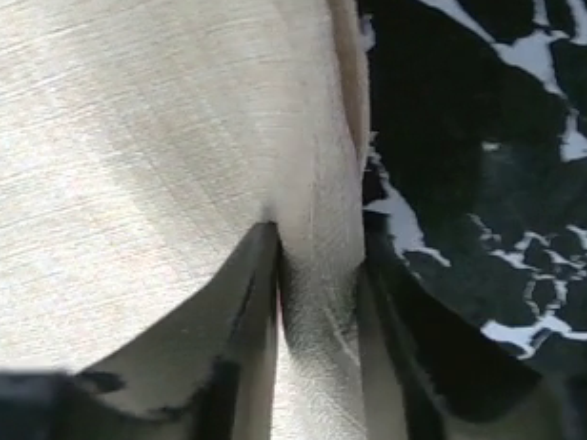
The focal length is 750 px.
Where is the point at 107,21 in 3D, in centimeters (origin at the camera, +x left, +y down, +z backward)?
(3.1, -3.4, -12.5)

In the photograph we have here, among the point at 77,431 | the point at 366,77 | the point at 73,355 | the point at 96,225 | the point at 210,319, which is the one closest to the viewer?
the point at 77,431

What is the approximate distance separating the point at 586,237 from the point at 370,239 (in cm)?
4.3

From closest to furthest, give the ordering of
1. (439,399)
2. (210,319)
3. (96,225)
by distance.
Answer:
(439,399)
(210,319)
(96,225)

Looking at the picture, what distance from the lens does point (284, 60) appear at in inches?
4.94

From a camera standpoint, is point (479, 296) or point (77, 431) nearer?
point (77, 431)

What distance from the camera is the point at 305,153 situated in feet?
0.443

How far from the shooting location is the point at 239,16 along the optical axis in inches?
4.79

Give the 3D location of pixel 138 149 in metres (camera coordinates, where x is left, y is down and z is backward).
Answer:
(0.029, -0.013, -0.141)

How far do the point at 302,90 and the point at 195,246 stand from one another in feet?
0.144

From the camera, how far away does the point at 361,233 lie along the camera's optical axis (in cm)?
14.2

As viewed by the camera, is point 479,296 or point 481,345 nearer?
point 481,345

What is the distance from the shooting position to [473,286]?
0.506 feet

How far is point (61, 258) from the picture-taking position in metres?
0.161

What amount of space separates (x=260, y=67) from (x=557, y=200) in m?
0.061

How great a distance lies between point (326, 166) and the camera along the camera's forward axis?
5.28 inches

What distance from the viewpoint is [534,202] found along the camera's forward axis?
140mm

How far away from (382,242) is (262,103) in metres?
0.033

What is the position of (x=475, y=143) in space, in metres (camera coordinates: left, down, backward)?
(-0.033, -0.014, -0.134)

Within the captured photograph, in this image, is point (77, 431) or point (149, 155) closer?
point (77, 431)

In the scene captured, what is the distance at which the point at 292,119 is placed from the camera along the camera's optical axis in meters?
0.132

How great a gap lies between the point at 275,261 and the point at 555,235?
0.055 metres

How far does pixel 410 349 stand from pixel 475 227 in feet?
0.206
